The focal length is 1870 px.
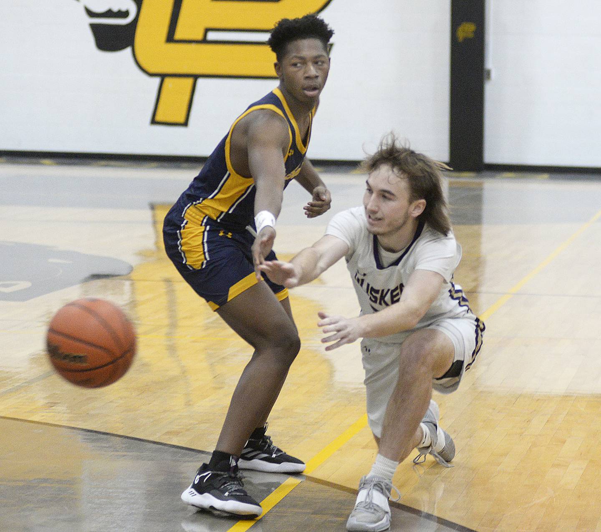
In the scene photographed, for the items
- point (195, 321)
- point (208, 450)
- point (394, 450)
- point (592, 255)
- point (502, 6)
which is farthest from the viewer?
point (502, 6)

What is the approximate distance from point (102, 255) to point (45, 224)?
10.8ft

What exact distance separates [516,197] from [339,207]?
2985 mm

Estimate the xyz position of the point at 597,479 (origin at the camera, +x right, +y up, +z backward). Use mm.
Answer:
(1123, -808, -7059)

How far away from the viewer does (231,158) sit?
673 cm

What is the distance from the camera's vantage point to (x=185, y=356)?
10.6 m

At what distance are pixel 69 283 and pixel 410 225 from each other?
8.06 m

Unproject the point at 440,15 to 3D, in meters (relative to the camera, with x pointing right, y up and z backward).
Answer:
(2.02, 3.63, -27.00)

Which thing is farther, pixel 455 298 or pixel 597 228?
pixel 597 228

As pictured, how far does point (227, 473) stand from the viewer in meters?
6.59

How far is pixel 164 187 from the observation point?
82.9 ft

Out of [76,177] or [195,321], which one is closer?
[195,321]

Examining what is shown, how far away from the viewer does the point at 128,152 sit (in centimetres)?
3037

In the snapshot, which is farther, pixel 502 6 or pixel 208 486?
pixel 502 6

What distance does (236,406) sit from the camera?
6.68m

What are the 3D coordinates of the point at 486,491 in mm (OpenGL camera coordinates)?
(683, -829, -6852)

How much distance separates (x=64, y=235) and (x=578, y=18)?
10.1 m

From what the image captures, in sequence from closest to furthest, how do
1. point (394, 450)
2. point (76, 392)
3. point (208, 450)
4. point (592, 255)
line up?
point (394, 450) < point (208, 450) < point (76, 392) < point (592, 255)

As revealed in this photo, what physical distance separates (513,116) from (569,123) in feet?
2.87

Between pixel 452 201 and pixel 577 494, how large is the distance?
52.3 ft

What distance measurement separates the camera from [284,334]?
21.9 feet

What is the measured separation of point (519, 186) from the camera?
82.0 feet

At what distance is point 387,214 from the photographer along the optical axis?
254 inches
